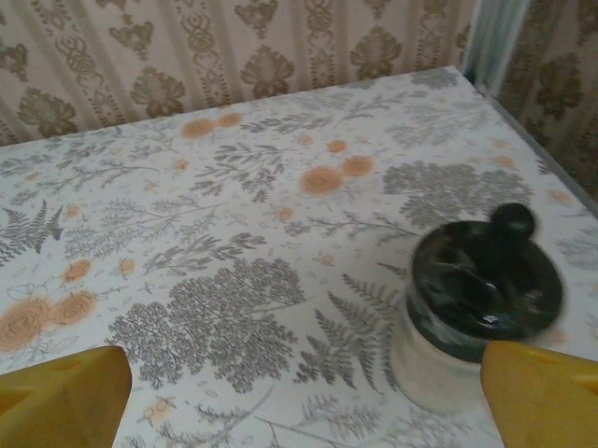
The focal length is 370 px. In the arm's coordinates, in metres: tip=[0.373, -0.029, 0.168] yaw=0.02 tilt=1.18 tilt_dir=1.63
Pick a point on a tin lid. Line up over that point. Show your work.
Tin lid: pixel (487, 287)
Spot straight below the gripper: below the picture
Gap right in the picture ≈ 0.071 m
Gap up in the picture ≈ 0.044 m
Picture right, in the arm's axes = (cos(yaw), sin(yaw)) = (cos(0.02), sin(0.02)) = (1.000, 0.020)
Picture up, in the arm's axes = (-sin(yaw), cos(yaw)) = (-0.020, 1.000)
Move = gap right × picture right + gap up × picture up = 0.071 × (1.000, 0.020) + 0.044 × (-0.020, 1.000) = (0.070, 0.045) m
Target = tip + move = (0.373, -0.029) + (0.070, 0.045) = (0.443, 0.016) m
Distance to move = √(0.070² + 0.045²) = 0.083 m
Lined up to begin with (within 0.02 m)? 0.083 ≥ 0.02, so no
